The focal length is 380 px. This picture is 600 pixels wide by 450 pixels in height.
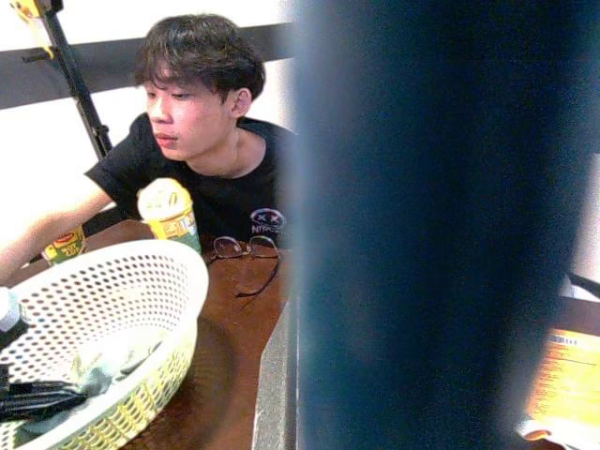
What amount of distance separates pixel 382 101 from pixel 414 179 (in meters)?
0.016

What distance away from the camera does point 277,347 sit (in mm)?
92

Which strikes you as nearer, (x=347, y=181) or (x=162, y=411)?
(x=347, y=181)

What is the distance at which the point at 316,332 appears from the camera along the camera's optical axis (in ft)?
0.273

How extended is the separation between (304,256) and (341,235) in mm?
11

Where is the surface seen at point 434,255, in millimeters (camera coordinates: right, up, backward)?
(27, -7, -75)

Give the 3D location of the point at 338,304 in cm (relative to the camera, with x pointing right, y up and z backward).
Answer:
(0.9, -1.8, -8.1)

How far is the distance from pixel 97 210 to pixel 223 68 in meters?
0.351

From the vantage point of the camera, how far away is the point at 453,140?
6.6 centimetres

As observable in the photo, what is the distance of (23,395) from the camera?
1.185ft

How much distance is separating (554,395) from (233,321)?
37.0 centimetres

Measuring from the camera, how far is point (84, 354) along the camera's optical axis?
0.494 meters

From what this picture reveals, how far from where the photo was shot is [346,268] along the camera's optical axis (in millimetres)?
80

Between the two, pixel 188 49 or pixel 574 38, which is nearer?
pixel 574 38

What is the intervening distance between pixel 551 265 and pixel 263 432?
63mm

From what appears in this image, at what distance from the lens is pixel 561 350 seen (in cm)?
34.4

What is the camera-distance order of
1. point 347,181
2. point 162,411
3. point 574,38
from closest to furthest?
point 574,38 → point 347,181 → point 162,411

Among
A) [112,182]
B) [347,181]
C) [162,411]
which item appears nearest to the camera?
[347,181]

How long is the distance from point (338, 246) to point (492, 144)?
0.034 meters

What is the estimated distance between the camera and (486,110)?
0.204 ft

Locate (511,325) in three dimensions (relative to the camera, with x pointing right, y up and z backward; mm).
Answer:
(41, -20, -72)

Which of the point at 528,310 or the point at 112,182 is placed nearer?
the point at 528,310

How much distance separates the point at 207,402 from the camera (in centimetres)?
39.7
